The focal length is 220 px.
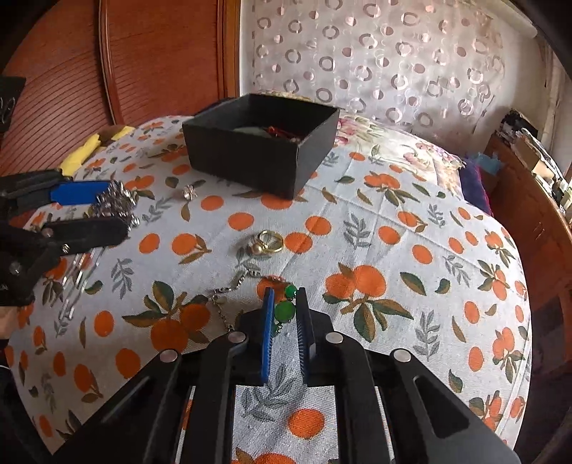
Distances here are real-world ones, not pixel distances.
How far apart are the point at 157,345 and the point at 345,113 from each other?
1354mm

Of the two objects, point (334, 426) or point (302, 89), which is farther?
point (302, 89)

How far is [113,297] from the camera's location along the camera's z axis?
125 mm

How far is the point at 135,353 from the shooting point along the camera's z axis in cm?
10.3

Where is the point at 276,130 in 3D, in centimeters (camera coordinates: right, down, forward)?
(-1.1, -14.2, 25.8)

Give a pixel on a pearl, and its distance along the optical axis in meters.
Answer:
(268,243), 0.164 meters

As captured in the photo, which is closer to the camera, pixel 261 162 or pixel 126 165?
pixel 261 162

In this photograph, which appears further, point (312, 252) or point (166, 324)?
point (312, 252)

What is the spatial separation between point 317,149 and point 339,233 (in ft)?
0.284

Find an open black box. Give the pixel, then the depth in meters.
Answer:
(265,143), 0.159 meters

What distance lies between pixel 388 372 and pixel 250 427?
8.0 centimetres

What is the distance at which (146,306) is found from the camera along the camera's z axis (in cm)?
12.5

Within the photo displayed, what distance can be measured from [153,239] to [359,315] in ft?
0.548

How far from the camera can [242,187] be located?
204 millimetres

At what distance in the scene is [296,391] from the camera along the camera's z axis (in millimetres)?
101

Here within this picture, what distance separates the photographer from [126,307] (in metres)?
0.121

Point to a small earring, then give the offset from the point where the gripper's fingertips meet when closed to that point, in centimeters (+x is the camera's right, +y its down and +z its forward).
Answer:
(190,191), offset (-8.9, -8.3, 5.9)

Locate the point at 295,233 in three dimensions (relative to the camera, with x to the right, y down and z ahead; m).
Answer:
(0.008, -0.006, 0.171)

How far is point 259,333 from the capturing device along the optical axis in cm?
8.3

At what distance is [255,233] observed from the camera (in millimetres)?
169
